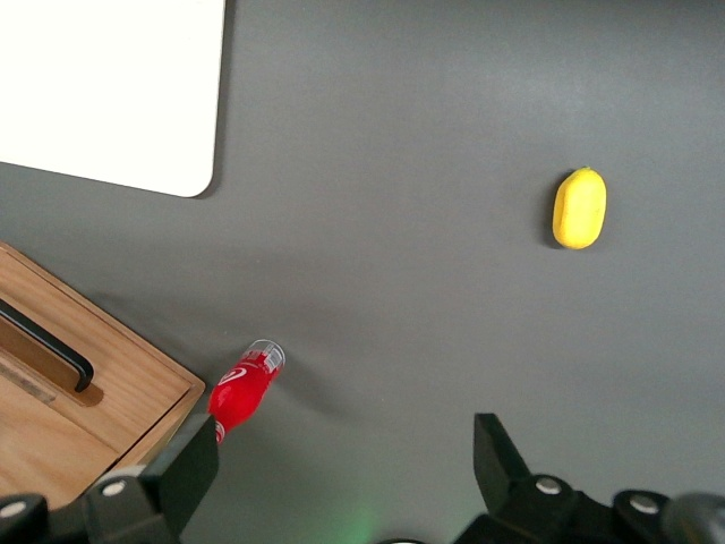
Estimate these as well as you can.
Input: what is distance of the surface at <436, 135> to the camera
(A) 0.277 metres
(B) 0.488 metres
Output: B
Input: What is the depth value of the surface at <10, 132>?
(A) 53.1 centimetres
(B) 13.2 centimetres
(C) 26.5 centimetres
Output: A
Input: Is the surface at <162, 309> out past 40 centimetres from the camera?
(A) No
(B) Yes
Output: B
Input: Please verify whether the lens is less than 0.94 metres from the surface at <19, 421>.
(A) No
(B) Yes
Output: B
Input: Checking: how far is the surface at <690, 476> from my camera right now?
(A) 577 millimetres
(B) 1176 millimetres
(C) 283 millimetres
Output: A
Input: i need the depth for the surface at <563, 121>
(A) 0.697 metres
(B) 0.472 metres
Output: B
